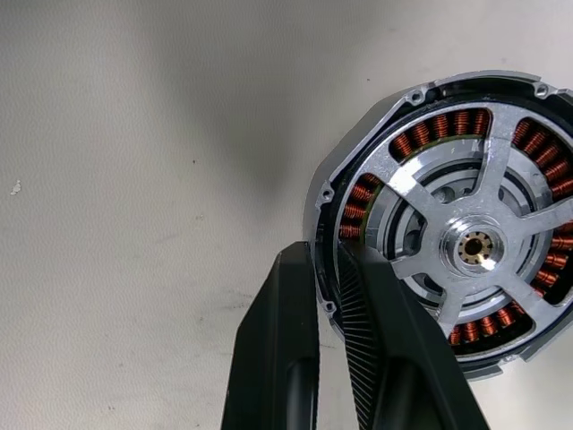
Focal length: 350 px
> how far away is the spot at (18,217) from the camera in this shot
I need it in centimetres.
around 9.8 centimeters
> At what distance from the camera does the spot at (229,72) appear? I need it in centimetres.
around 10.5 centimeters
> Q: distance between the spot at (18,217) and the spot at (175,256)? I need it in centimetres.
around 4.5 centimeters
